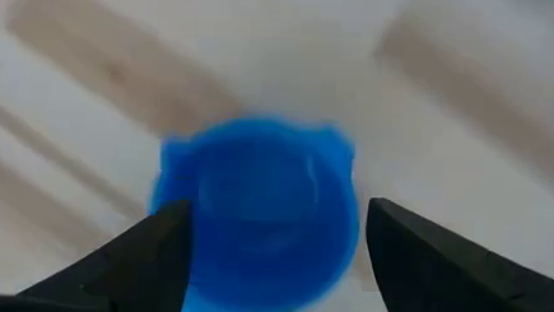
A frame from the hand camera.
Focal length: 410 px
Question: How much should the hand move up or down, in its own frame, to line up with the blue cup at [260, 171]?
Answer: It's 2.1 cm down.

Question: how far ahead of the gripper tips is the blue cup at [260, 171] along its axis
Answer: It's 7.7 cm.

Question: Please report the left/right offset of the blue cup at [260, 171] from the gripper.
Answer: 0.4 cm to the left.

